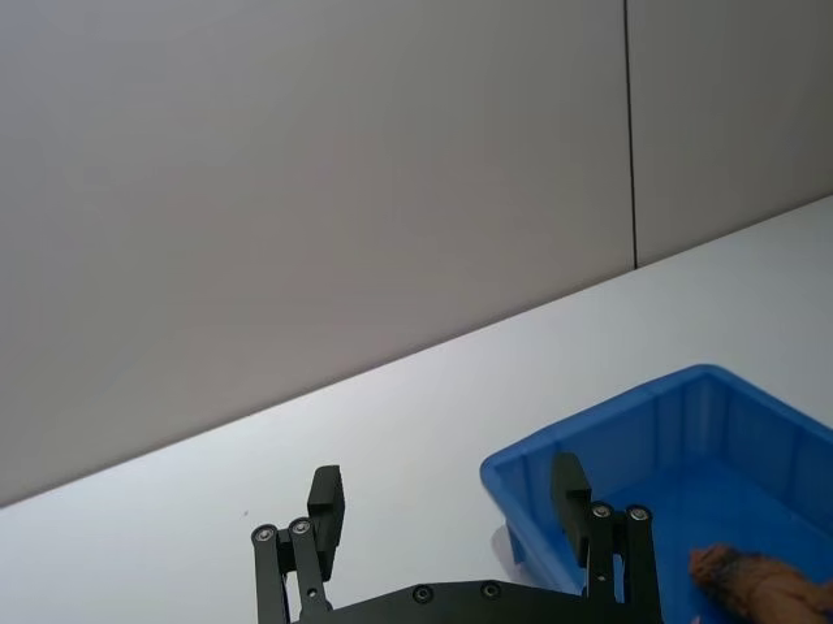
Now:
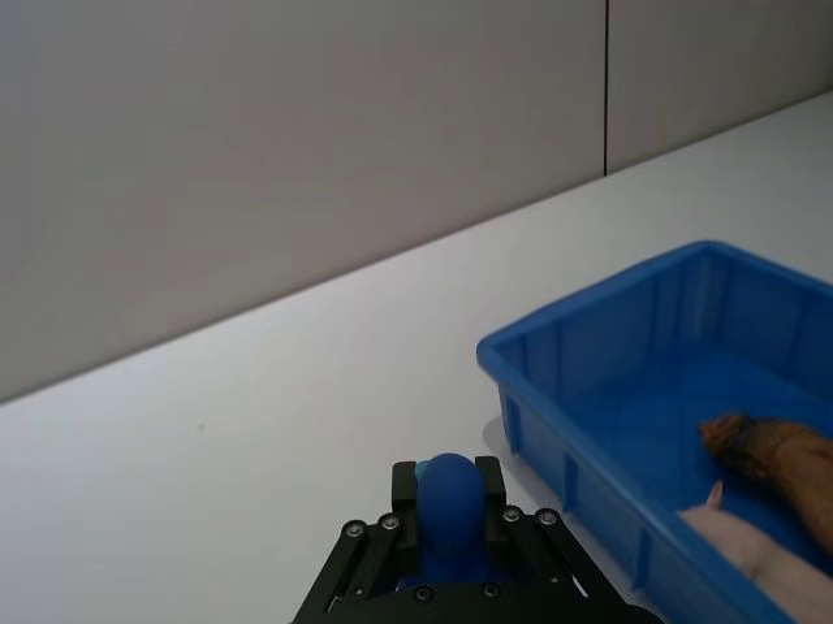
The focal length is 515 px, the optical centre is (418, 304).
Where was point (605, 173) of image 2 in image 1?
[636, 265]
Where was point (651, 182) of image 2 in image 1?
[678, 278]
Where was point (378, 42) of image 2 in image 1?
[415, 163]
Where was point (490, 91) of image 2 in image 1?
[518, 199]
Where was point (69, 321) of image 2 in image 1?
[139, 404]
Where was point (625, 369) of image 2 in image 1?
[629, 484]
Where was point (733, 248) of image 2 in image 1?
[731, 375]
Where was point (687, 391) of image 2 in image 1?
[688, 511]
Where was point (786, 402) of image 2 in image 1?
[785, 530]
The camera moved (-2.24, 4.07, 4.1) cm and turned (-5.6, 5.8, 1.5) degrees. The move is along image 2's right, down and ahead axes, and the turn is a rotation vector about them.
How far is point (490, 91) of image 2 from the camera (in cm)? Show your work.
In image 1: (518, 199)
Lens distortion: small
With the camera's turn undone = (518, 199) rotated by (5.6, -5.8, -1.5) degrees = (463, 145)
Shift in y = 145 − 91 = 54 px
Pixels from centre = 145 − 304 = -159 px
Depth = (focal length × move down − pixels from centre × move ahead) / shift = (515 × 4.07 − (-159) × 4.1) / 54 = (2096.05 − (-651.9)) / 54 = 2747.95 / 54 = 50.9 cm
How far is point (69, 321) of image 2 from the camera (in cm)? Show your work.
In image 1: (139, 404)
Lens distortion: small
With the camera's turn undone = (139, 404) rotated by (5.6, -5.8, -1.5) degrees = (75, 365)
Shift in y = 365 − 321 = 44 px
Pixels from centre = 365 − 304 = 61 px
Depth = (focal length × move down − pixels from centre × move ahead) / shift = (515 × 4.07 − 61 × 4.1) / 44 = (2096.05 − 250.1) / 44 = 1845.95 / 44 = 42.0 cm
